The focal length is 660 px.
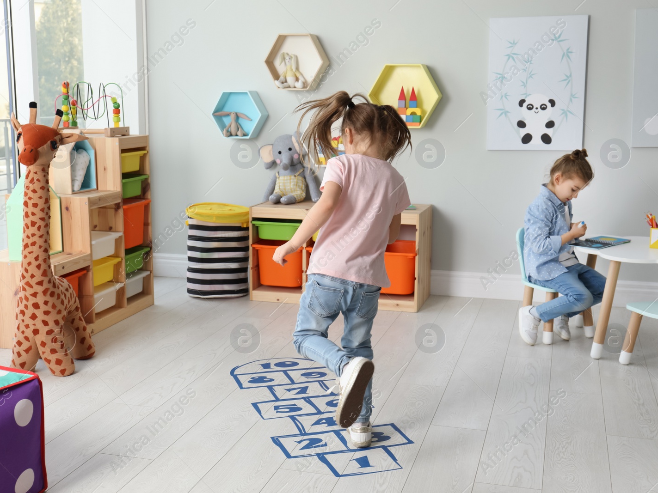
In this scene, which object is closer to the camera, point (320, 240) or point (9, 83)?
point (320, 240)

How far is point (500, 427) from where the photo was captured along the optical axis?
2.14m

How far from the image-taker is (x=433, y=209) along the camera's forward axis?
3.82 m

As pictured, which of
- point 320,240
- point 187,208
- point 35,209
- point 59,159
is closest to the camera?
point 320,240

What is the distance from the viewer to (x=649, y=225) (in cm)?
340

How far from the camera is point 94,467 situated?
1884 mm

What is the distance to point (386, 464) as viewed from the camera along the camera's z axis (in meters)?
1.90

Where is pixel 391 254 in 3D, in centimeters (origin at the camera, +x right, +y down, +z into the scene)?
(34, 4, 354)

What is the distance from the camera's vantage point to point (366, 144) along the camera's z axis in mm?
1878

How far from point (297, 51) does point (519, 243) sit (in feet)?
5.62

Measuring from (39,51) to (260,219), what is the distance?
2169 millimetres

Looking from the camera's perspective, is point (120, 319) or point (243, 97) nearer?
point (120, 319)

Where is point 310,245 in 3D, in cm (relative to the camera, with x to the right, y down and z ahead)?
(-10, -1, 364)

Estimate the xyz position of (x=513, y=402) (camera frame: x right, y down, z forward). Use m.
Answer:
(0.66, 0.55, 2.34)

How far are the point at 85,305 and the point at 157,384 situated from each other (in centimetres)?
80

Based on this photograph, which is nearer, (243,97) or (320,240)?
(320,240)

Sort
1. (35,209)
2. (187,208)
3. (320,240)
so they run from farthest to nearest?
(187,208) → (35,209) → (320,240)

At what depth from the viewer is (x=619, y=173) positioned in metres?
3.51

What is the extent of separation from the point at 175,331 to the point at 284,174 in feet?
3.90

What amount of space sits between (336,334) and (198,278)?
1001 mm

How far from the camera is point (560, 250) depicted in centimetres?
297

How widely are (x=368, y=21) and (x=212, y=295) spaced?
1.78 m

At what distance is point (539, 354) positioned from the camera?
113 inches
